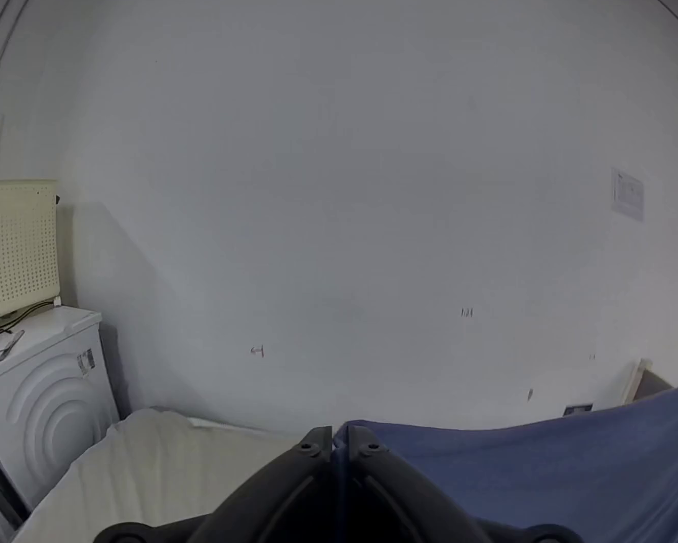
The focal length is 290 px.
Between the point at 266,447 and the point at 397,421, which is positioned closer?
the point at 266,447

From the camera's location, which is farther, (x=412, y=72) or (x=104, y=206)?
(x=104, y=206)

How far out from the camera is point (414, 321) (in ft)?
2.773

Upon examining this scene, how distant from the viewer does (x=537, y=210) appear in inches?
30.47

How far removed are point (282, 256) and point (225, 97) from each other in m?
0.554

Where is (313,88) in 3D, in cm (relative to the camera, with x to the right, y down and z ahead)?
(-7.2, -54.9, 76.9)

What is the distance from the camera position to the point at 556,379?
0.840m

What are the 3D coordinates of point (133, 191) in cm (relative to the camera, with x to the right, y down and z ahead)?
(-72.0, -30.0, 84.8)

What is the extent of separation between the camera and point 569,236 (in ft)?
2.542

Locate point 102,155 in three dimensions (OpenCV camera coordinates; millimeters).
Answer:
(-910, -477, 836)

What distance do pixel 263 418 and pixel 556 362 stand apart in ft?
3.563

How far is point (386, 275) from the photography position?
834 mm

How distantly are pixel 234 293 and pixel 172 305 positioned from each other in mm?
248

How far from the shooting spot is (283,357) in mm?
887

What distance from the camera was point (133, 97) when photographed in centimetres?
79.6

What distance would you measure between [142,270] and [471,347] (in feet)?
3.765

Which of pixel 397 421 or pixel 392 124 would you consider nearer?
pixel 392 124

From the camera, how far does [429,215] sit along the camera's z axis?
80.3 centimetres

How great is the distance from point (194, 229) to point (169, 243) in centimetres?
11.4

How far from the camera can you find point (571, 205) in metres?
0.760

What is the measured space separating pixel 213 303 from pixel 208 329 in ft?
0.308
